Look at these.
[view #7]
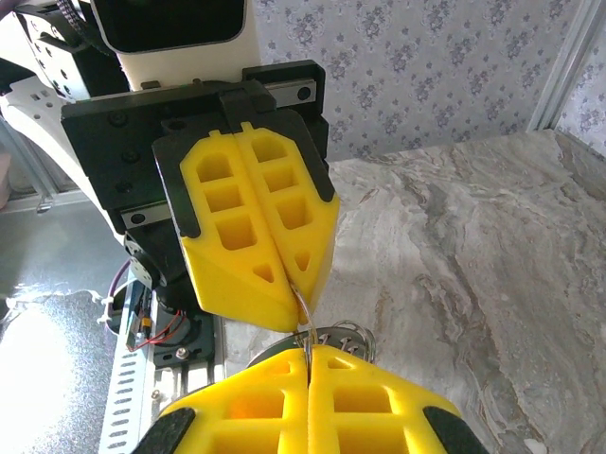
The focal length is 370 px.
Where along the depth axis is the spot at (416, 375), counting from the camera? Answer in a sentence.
I'd estimate 40.9 cm.

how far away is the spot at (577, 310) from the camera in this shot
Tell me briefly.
45.9 cm from the camera.

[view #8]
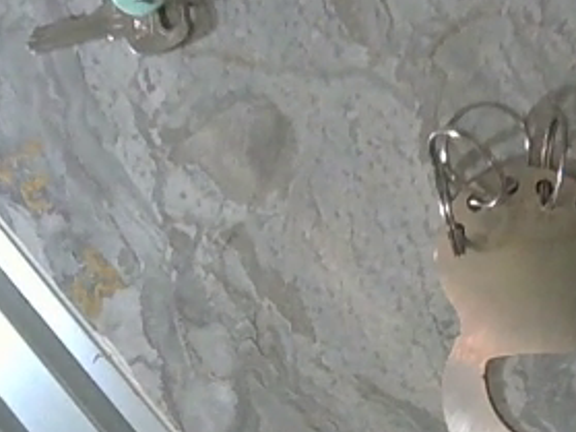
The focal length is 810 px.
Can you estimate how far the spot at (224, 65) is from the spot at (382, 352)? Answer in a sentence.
They're about 8.8 cm apart.

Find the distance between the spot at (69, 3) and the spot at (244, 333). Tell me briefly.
About 10.6 cm.

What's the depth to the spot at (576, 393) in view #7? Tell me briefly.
Maybe 38.7 cm.

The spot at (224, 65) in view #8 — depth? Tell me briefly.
Around 22.3 cm.

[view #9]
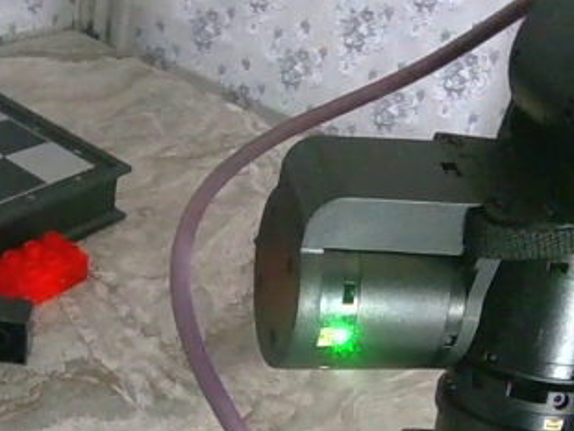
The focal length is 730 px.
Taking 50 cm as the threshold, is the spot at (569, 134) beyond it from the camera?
no

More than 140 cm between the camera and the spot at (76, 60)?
no

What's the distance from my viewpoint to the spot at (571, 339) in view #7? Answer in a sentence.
The depth is 43.1 cm.

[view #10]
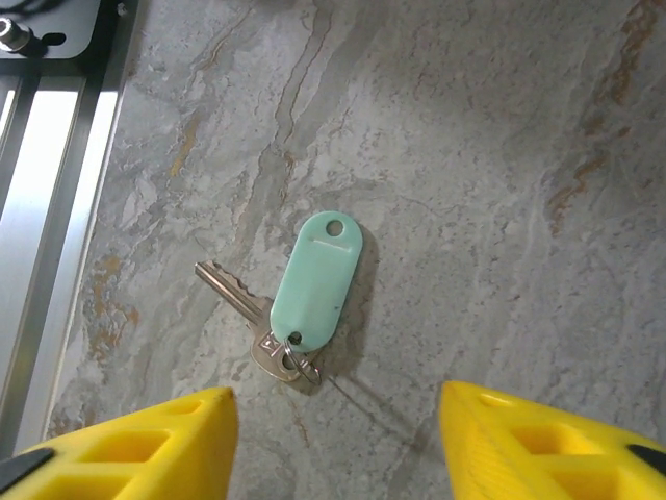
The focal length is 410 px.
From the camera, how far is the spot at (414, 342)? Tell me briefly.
13.0 cm.

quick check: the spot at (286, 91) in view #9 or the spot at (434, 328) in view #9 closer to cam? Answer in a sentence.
The spot at (434, 328) in view #9 is closer to the camera.

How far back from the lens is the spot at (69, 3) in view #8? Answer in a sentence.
It's about 24.3 cm away.

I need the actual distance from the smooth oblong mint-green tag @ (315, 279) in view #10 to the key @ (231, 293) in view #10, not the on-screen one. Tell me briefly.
3.0 cm

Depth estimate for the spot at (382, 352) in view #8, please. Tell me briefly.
Roughly 20.9 cm from the viewpoint.

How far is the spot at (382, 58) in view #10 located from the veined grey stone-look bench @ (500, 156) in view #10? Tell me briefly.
Best guess: 5.9 cm.

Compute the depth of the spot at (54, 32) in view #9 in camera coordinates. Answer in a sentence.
It's about 83.8 cm away.

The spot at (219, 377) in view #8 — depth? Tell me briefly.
Depth: 23.0 cm.

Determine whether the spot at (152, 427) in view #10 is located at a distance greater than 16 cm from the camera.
no

